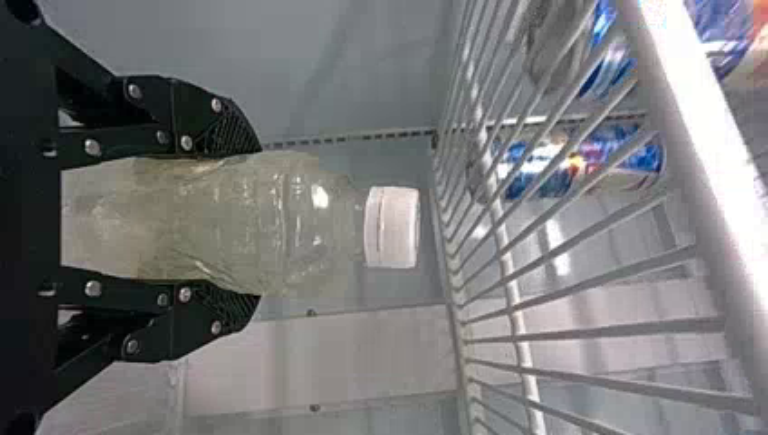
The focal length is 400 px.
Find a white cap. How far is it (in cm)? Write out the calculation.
Position in the image: (392, 225)
Edge pixels: (392, 187), (392, 267)
Size in the image = 267 − 187 = 80 px
Physical size ≈ 2.9 cm
Depth = focal length × physical size ÷ size in the image = 400 × 2.9 ÷ 80 = 14.5 cm
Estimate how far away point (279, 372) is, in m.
0.389
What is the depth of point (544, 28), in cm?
16.4
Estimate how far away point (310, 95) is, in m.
0.367
